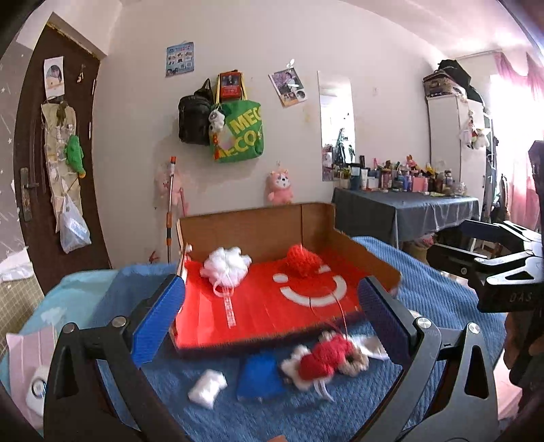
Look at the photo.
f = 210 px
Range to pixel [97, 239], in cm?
117.7 centimetres
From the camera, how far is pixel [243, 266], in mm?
418 millimetres
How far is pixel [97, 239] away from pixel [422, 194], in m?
2.437 metres
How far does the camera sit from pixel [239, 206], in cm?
142.4 centimetres
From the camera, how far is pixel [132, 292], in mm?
355 millimetres
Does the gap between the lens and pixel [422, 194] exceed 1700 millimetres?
Nope
